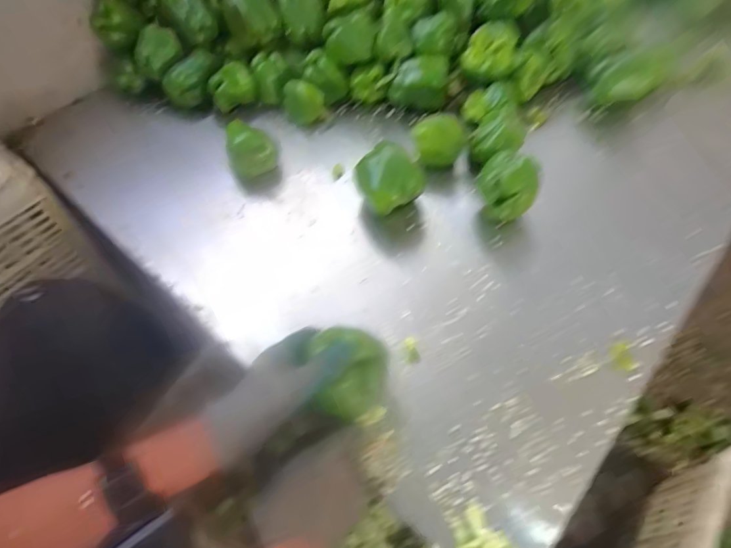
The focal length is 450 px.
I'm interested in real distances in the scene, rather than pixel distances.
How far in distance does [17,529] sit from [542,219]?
2.315 feet

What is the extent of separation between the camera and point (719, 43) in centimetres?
94.2

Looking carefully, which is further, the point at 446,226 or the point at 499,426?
the point at 446,226

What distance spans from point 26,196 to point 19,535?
19.90 inches

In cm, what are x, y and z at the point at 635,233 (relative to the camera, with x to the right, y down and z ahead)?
(40.0, -6.0, 68.8)

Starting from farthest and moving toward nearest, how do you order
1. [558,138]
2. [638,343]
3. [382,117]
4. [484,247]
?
1. [382,117]
2. [558,138]
3. [484,247]
4. [638,343]

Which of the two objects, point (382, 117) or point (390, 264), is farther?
point (382, 117)

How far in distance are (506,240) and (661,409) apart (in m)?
0.519

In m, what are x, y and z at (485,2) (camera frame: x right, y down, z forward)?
(0.229, -0.521, 0.874)

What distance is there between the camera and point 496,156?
0.701 m

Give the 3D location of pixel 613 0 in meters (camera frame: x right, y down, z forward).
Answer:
(0.525, -0.582, 0.979)

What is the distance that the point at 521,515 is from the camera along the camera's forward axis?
46.7 cm

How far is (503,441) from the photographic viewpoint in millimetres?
516

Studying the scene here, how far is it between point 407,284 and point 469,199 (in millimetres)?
198

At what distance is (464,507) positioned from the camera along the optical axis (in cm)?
47.6

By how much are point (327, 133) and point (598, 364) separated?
1.891 feet

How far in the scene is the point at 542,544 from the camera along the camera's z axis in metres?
0.450

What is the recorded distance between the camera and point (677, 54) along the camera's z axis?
93.5cm

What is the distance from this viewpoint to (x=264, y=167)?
30.10 inches

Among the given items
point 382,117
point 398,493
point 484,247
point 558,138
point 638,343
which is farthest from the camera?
point 382,117

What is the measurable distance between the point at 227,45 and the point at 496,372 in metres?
0.790

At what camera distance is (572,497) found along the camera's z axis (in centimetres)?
48.0

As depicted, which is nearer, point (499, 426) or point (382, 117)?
point (499, 426)
